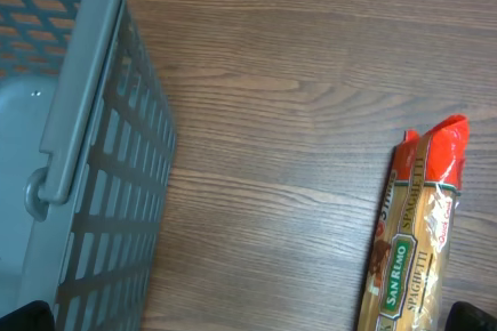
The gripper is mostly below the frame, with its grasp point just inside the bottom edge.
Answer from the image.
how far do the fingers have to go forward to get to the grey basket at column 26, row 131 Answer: The grey basket at column 26, row 131 is 35.9 cm ahead.
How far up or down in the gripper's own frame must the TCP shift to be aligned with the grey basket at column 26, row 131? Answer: Go 5.8 cm down.
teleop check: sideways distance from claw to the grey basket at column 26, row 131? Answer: 26.1 cm to the left, roughly.
